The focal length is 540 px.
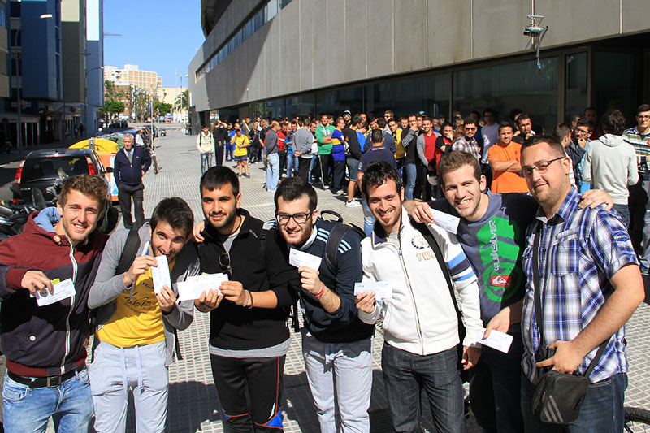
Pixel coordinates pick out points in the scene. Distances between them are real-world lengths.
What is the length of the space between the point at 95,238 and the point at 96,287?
0.35 m

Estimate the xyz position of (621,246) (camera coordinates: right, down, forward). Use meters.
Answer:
(1.32, 0.13, 2.39)

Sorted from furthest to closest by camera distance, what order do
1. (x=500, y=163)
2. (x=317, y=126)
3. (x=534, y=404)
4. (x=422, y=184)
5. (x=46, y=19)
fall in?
(x=46, y=19), (x=317, y=126), (x=422, y=184), (x=500, y=163), (x=534, y=404)

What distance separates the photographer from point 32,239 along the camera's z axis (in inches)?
117

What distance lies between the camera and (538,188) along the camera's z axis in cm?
271

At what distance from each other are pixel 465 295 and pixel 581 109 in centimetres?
935

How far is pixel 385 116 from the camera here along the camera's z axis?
49.1ft

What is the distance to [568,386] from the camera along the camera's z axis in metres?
2.43

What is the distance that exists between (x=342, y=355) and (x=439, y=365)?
57cm

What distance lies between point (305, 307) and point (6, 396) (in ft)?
5.55

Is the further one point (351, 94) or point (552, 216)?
point (351, 94)

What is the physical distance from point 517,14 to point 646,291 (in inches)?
253

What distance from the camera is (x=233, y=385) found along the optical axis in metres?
3.23

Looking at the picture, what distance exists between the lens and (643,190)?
305 inches

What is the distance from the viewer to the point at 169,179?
21.2 meters

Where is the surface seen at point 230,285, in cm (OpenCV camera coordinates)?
(-50, 37, 285)

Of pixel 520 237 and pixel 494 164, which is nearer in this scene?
pixel 520 237

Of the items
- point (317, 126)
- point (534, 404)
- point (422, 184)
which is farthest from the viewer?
point (317, 126)

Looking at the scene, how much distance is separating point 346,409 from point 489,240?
1.31m

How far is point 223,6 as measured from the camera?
5425 cm

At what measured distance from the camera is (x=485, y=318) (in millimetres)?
3100

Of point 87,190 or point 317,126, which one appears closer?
point 87,190

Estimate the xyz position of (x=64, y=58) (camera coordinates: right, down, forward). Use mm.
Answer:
(-37246, -22662, 77000)
